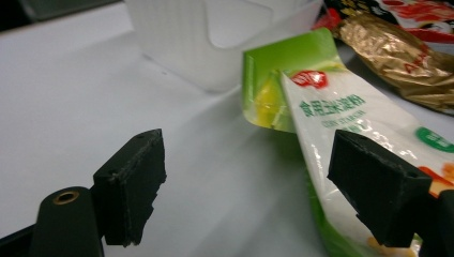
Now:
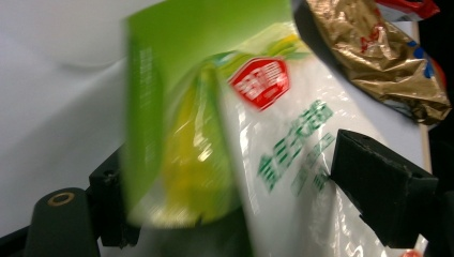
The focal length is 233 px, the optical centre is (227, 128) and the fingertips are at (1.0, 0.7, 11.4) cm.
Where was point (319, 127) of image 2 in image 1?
[353, 108]
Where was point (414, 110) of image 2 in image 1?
out of view
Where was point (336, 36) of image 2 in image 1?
[380, 65]
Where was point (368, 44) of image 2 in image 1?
[413, 68]
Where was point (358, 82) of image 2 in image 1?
[412, 98]
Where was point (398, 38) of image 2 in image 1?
[451, 62]
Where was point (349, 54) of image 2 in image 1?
[395, 76]
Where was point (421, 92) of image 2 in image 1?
out of view
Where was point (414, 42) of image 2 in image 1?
out of view
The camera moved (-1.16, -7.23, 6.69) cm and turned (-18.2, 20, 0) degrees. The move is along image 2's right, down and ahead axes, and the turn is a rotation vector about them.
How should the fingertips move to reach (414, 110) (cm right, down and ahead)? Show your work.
In image 1: out of view, so can't triangulate
Estimated depth ≈ 19.6 cm
Right of the camera ≈ 16.0 cm
Down from the camera ≈ -1.5 cm
Offset = (right, down, depth) - fingertips = (16.0, -1.5, 19.6) - (1.0, 0.7, 11.4) = (15.0, -2.2, 8.2) cm
If I closed now, would that point be between the fingertips? no
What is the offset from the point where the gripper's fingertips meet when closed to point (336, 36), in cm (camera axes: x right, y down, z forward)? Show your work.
In image 1: (380, 65)
Lens distortion: small
With the camera's turn undone = (380, 65) rotated by (18.2, -20, 0) degrees = (294, -8)
Parallax in y = -8 - 36 = -44 px
Pixels from centre = -8 - 128 = -136 px
Depth = (focal length * move down - pixels from centre * move ahead) / parallax = (233 * (-7.23) - (-136) * 6.69) / (-44) = (-1684.59 - (-909.84)) / (-44) = -774.75 / (-44) = 17.6 cm
Right of the camera = (x - centre x) * depth / focal length = (336 - 227) * 17.6 / 233 = 8.2 cm
Down from the camera = (y - centre y) * depth / focal length = (36 - 128) * 17.6 / 233 = -6.9 cm
Offset = (right, down, depth) - fingertips = (8.2, -6.9, 17.6) - (1.0, 0.7, 11.4) = (7.2, -7.6, 6.2) cm
If I closed now, would that point be between the fingertips? no
